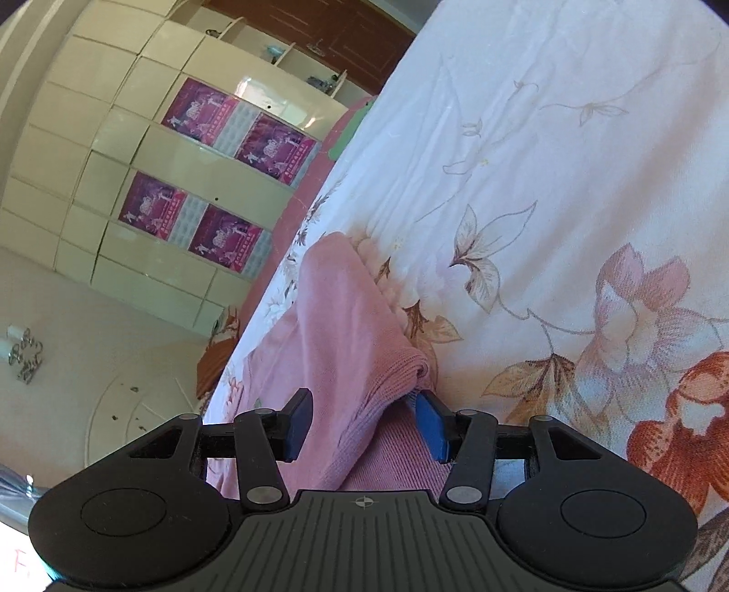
Question: When you look at this picture and think about how far things are from the camera, which would you say is nearer, the pink sweater at x=346, y=318 or the white floral bedspread at x=569, y=150? Use a full sentence.
Answer: Comparing how far the pink sweater at x=346, y=318 and the white floral bedspread at x=569, y=150 are from the camera, the nearer is the white floral bedspread.

Question: Need depth of point x=401, y=365 from the camera. Use a full sentence.
Answer: The distance between the camera and point x=401, y=365 comes out to 141 millimeters.

Question: How far does the camera sit from point x=157, y=393? Use a full sentence.
Answer: The depth of point x=157, y=393 is 1632 millimeters.

Question: Measure the straight-line distance from the pink sweater at x=346, y=318 to point x=551, y=224. Use a full sentence.
Answer: Taking depth into account, the pink sweater at x=346, y=318 and point x=551, y=224 are 118 millimeters apart.

Question: The white floral bedspread at x=569, y=150 is how far from point x=100, y=264? Use a full sentence.
Answer: The distance of point x=100, y=264 from the white floral bedspread at x=569, y=150 is about 2763 millimeters.

